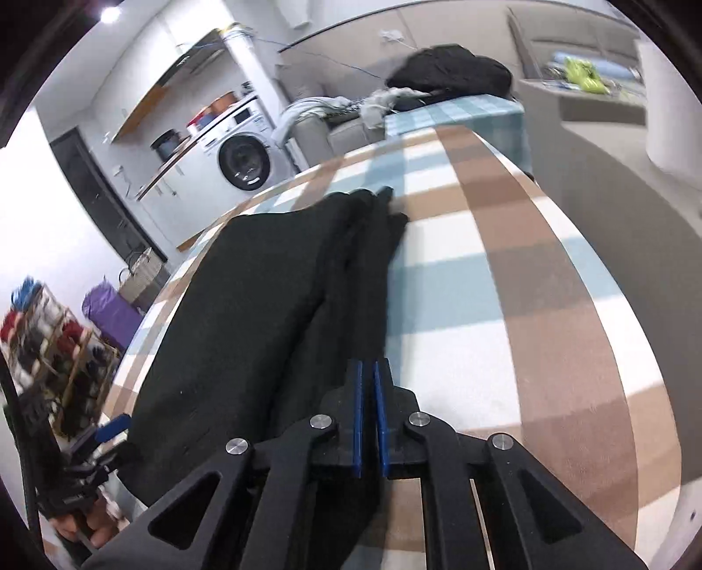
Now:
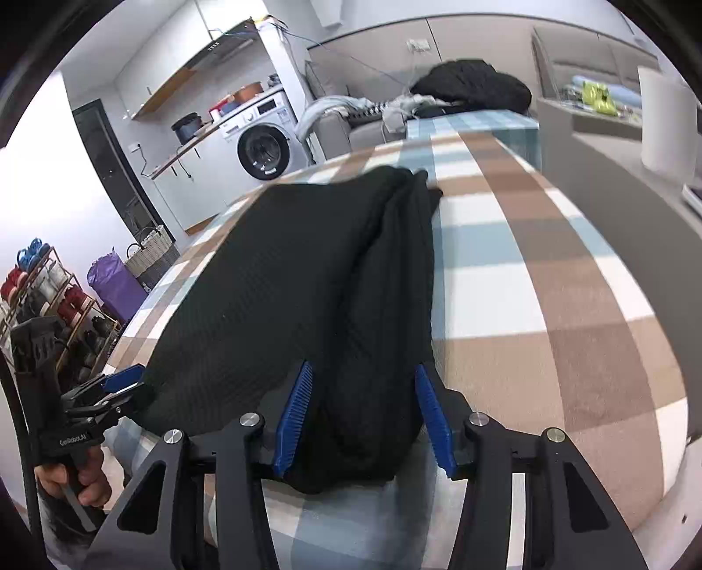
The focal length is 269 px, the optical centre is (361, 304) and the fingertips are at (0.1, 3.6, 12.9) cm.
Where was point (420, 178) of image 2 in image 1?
[381, 200]
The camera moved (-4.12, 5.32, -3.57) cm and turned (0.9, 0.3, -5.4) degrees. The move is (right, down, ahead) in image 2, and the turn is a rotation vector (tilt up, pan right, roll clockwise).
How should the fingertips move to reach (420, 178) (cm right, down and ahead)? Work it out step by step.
Match in image 1: (381, 200)
Lens distortion: too large to triangulate
Depth by eye ≈ 28.9 cm
Right of the camera ≈ 7.0 cm
Down from the camera ≈ -14.9 cm
Offset = (right, down, depth) - fingertips = (7.0, -14.9, 28.9) - (0.1, 3.6, 12.9) = (6.9, -18.5, 16.0) cm
Is that point where the fingertips would close? no
